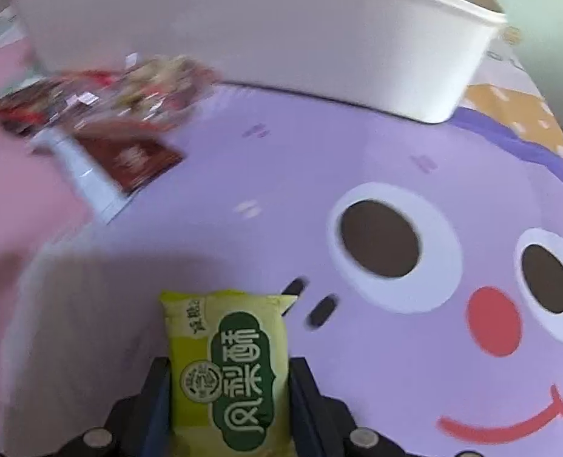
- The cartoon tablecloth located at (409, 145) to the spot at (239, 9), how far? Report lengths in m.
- 0.120 meters
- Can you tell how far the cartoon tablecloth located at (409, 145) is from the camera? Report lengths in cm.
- 20.4 centimeters
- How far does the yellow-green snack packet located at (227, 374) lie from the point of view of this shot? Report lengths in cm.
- 10.5 centimeters
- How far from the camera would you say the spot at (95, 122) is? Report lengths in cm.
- 16.8 centimeters
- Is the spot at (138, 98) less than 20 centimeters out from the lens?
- yes
